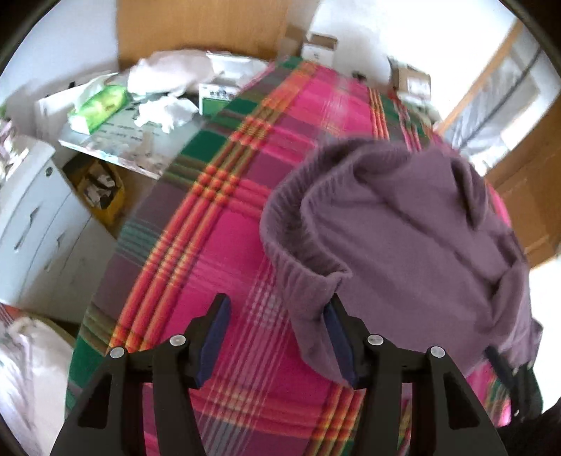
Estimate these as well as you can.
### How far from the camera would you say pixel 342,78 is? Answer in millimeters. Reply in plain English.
The range from the camera to pixel 342,78 is 354 millimeters.

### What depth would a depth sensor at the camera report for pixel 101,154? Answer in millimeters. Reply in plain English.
The distance from the camera to pixel 101,154 is 289 millimeters.

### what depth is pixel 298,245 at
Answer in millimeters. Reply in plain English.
From the viewpoint of this photo, pixel 298,245 is 135 millimeters away.

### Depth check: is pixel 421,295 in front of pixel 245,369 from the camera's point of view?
No.

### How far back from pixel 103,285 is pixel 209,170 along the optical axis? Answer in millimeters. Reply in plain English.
Measured from the camera, pixel 209,170 sits behind pixel 103,285 by 60 millimeters.

